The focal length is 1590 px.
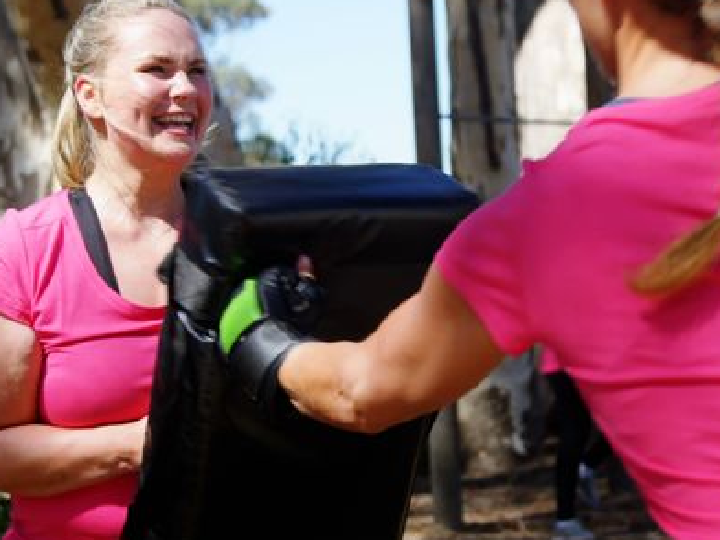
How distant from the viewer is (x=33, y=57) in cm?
625

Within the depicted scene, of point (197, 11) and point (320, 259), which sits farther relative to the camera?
point (197, 11)

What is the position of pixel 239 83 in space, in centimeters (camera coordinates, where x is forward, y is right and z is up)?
(4392, -331, 513)

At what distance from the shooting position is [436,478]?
314 inches

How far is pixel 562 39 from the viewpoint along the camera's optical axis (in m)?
11.2

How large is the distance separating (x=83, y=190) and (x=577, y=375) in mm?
1424

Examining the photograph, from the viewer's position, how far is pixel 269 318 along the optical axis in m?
2.15

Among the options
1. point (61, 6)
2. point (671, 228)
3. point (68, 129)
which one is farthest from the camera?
point (61, 6)

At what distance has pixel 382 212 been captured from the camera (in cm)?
248

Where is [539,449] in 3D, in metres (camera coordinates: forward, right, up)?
(10.37, 1.17, -1.17)

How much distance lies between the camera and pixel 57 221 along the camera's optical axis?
2.79 m

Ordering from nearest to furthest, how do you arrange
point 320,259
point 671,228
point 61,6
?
1. point 671,228
2. point 320,259
3. point 61,6

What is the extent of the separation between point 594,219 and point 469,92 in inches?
316

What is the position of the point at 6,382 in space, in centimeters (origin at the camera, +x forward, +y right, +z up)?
(270, -59, -19)

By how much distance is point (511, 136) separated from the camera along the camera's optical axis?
10.0 m

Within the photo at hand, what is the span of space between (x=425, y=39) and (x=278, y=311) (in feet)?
18.5

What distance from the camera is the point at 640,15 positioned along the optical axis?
68.5 inches

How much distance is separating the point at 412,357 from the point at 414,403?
71 mm

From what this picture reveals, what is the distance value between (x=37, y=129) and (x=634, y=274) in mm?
5166

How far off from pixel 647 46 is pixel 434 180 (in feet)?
3.03

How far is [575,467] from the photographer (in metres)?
7.85

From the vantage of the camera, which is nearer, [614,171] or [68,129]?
[614,171]

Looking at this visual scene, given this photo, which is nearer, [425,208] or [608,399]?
[608,399]
